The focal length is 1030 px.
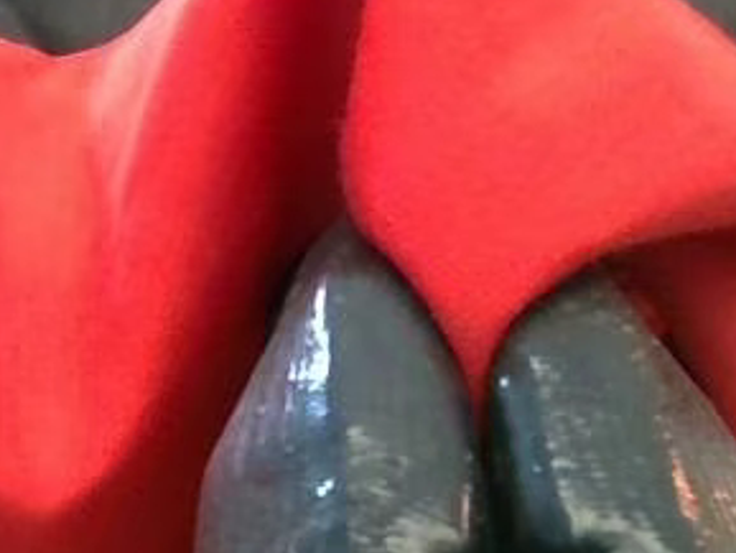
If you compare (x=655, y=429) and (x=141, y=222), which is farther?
(x=141, y=222)

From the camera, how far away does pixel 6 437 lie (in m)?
0.07

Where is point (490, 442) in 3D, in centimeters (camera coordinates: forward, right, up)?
(6.2, 0.7, -1.0)

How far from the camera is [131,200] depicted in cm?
8.2

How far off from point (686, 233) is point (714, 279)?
1.1 cm

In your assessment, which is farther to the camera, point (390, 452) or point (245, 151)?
point (245, 151)

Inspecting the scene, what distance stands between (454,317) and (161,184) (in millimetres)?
28

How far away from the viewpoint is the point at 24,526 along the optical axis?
0.07 meters

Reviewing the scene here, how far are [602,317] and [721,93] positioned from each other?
2.1cm

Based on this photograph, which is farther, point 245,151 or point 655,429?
point 245,151

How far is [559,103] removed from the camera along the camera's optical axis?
0.07m

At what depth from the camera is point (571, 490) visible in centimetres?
5.8

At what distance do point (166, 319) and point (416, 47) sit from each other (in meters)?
0.03

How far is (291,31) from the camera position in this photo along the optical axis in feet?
0.27

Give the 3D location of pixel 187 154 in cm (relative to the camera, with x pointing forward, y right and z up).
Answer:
(8.0, -1.4, 1.0)

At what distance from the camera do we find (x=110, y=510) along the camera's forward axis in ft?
0.24

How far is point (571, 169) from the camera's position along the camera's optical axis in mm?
70

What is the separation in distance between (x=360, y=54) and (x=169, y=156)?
17 mm

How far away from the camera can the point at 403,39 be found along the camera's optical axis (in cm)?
7.7

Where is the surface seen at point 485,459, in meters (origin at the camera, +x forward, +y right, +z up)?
(0.062, 0.007, -0.011)

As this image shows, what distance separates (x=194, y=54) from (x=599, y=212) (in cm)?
3.4
